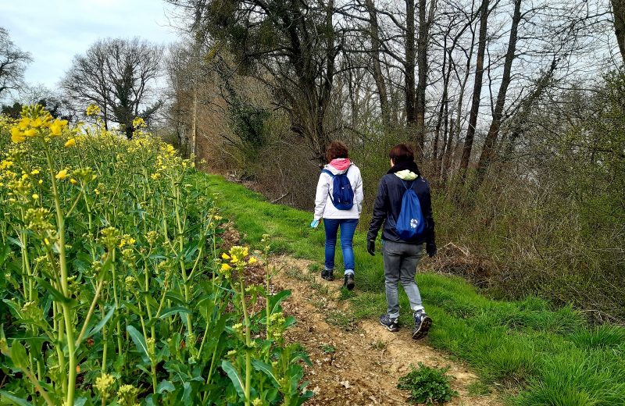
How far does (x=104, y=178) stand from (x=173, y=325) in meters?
2.97

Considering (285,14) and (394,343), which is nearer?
(394,343)

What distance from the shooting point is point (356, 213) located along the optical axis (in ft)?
16.6

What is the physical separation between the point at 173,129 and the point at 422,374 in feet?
109

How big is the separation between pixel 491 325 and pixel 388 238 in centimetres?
152

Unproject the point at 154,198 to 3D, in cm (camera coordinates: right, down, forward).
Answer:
(-168, -5, 394)

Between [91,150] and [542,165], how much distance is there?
302 inches

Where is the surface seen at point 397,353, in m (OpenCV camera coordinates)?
(0.84, 1.49, 3.68)

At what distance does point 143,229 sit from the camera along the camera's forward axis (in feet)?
11.9

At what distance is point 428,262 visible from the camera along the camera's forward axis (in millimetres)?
6809

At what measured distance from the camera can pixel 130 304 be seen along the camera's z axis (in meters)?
2.01

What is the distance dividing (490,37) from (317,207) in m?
7.76

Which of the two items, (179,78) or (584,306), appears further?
(179,78)

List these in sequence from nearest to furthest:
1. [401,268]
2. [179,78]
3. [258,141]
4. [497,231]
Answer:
1. [401,268]
2. [497,231]
3. [258,141]
4. [179,78]

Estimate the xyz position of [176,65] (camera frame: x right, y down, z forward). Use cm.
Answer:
(-1073, -1086, 2928)

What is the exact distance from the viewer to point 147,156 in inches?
227

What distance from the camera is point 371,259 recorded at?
19.2ft

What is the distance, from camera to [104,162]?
17.7 feet

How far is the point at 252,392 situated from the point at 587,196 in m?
5.22

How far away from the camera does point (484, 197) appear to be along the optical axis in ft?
23.9

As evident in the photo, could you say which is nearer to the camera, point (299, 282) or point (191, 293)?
point (191, 293)

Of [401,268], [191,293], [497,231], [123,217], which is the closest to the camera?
[191,293]

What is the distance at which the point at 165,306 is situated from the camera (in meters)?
2.56
